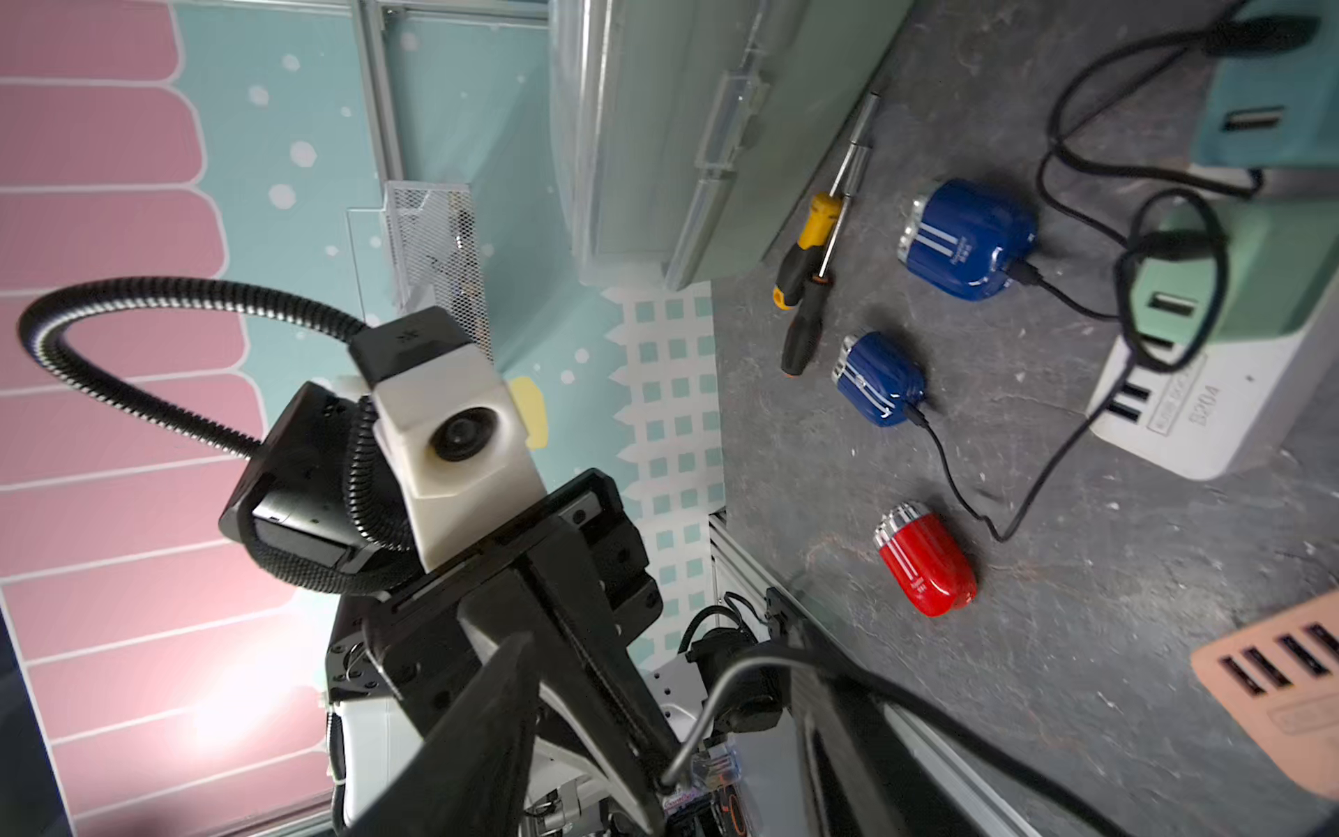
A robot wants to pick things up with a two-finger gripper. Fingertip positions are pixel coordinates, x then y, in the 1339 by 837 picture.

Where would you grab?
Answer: [[893, 431], [918, 347]]

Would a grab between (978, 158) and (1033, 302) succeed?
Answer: Yes

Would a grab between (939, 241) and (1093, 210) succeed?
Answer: No

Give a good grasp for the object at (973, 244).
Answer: [[983, 321], [1052, 186]]

